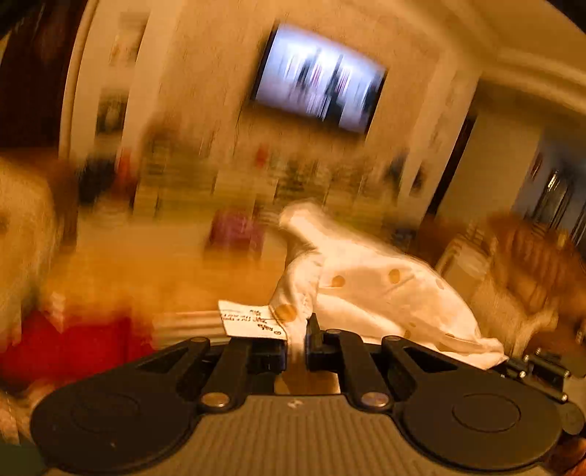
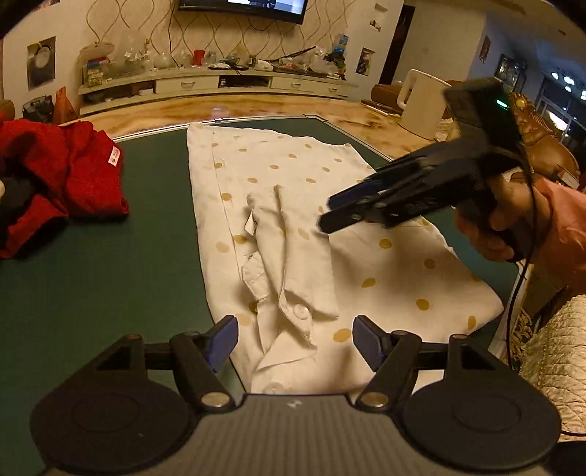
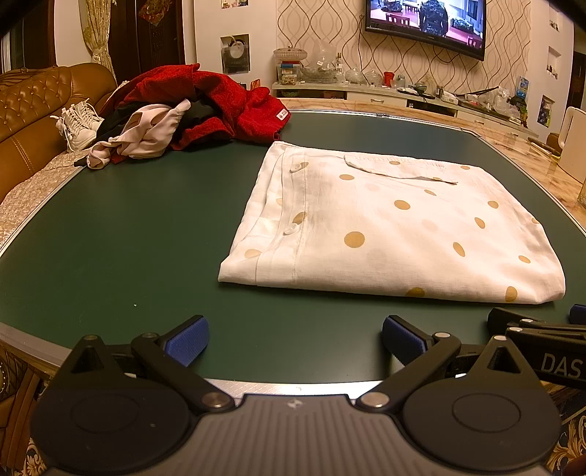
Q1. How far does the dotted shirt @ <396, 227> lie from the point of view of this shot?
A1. Roughly 18 cm.

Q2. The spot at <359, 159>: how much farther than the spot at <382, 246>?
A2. Roughly 13 cm.

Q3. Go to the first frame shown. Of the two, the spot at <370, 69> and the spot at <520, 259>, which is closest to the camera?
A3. The spot at <520, 259>.

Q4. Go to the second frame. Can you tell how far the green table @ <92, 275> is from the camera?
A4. Roughly 19 cm.

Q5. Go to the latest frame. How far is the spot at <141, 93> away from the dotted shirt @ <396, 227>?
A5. Roughly 45 cm.

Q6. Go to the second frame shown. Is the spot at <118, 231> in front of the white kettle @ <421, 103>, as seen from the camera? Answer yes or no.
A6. Yes.

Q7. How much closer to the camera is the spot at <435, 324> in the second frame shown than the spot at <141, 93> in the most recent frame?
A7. 14 cm.

